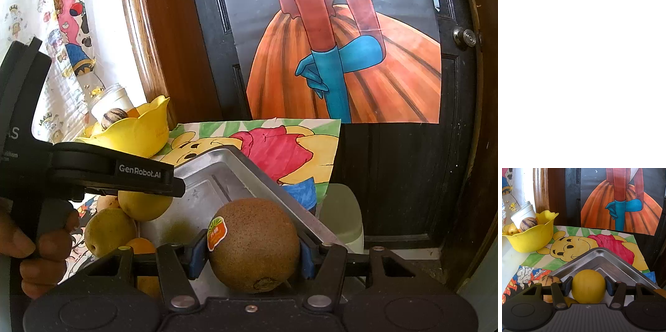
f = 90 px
The camera's distance to the yellow bowl located at (531, 238) comes out to 23.6 cm.
As the crow flies, the yellow bowl located at (531, 238) to the metal tray located at (613, 261) is 23.2 cm.
As far as I can tell, the white jar located at (523, 214) is 21.9 cm from the camera.
